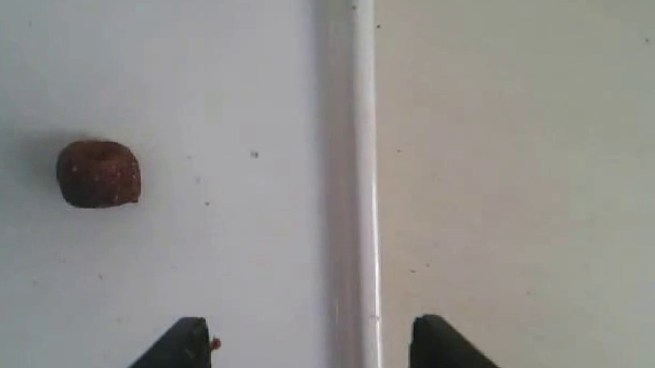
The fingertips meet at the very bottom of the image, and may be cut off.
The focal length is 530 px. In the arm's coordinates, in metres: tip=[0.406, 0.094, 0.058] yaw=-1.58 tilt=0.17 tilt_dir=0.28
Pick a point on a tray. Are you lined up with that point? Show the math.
Tray: at (233, 74)
Where the gripper would land: (317, 258)
Gap right in the picture ≈ -0.032 m
Gap up in the picture ≈ 0.065 m
Picture right, in the arm's axes = (cos(yaw), sin(yaw)) = (cos(-1.58), sin(-1.58)) = (-0.009, -1.000)
Picture up, in the arm's axes = (-sin(yaw), cos(yaw)) = (1.000, -0.009)
Move = gap right × picture right + gap up × picture up = -0.032 × (-0.009, -1.000) + 0.065 × (1.000, -0.009) = (0.065, 0.031) m
New position = tip + move = (0.406, 0.094) + (0.065, 0.031) = (0.471, 0.125) m
Distance to move = √(0.065² + 0.031²) = 0.072 m
Lined up (within 0.02 m)? 0.072 ≥ 0.02, so no
